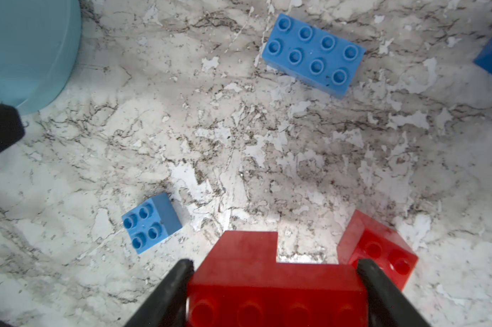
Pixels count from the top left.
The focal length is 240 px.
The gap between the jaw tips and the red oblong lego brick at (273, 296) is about 2.9 cm.
